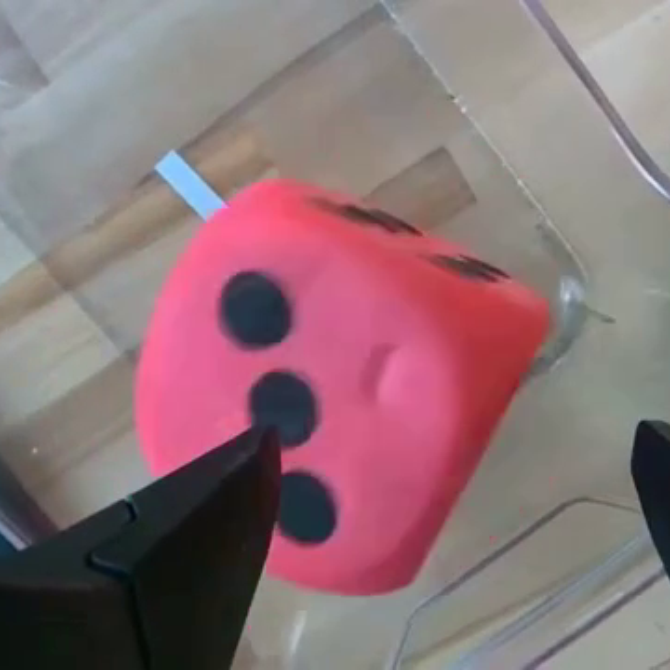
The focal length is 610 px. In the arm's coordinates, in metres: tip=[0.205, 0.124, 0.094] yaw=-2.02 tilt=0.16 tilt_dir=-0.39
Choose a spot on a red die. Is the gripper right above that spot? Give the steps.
Red die: pixel (335, 428)
Where the gripper would land: (453, 409)
Gap right in the image ≈ -0.026 m
Gap up in the image ≈ -0.005 m
Image right, in the arm's axes = (cos(yaw), sin(yaw)) = (cos(-2.02), sin(-2.02)) = (-0.434, -0.901)
Image up, in the arm's axes = (-sin(yaw), cos(yaw)) = (0.901, -0.434)
Move = gap right × image right + gap up × image up = -0.026 × (-0.434, -0.901) + (-0.005) × (0.901, -0.434) = (0.007, 0.026) m
Goal = tip + move = (0.205, 0.124) + (0.007, 0.026) = (0.212, 0.150) m
Length of the move = √(0.007² + 0.026²) = 0.027 m
Lined up (within 0.02 m)? 0.027 ≥ 0.02, so no
